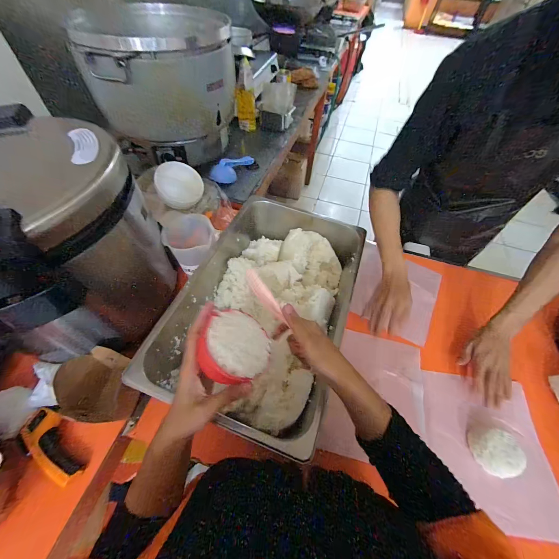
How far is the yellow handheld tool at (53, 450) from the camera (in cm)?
46.1
